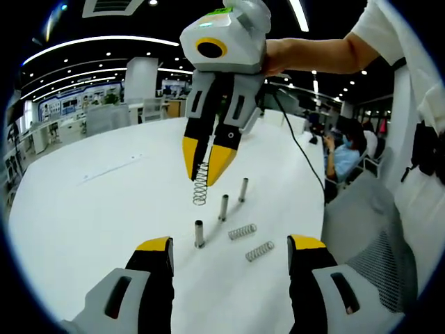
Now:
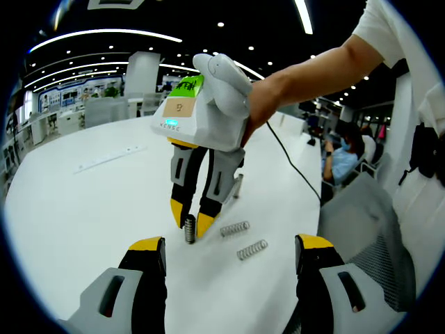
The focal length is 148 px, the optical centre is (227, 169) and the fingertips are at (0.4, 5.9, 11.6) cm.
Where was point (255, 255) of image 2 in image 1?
[263, 256]
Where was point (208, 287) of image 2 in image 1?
[218, 289]
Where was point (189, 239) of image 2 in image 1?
[198, 243]
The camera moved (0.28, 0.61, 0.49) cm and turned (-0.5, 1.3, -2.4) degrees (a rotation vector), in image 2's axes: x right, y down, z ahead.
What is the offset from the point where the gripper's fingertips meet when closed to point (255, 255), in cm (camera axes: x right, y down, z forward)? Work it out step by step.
In image 1: (263, 256)
Lens distortion: too large to triangulate
Estimated depth: about 21.0 cm
Right of the camera: about 4.5 cm
Down from the camera: about 14.1 cm
Offset = (right, down, depth) - fingertips = (4.5, 14.1, 21.0) - (0.4, 5.9, 11.6) = (4.1, 8.2, 9.4) cm
Would the fingertips close on that exact spot? no
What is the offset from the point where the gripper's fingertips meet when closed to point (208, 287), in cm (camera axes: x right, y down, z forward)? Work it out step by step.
In image 1: (218, 289)
Lens distortion: too large to triangulate
Estimated depth: about 15.1 cm
Right of the camera: about -2.6 cm
Down from the camera: about 16.0 cm
Offset = (right, down, depth) - fingertips = (-2.6, 16.0, 15.1) - (0.4, 5.9, 11.6) = (-3.0, 10.1, 3.5) cm
Would the fingertips close on that exact spot? no
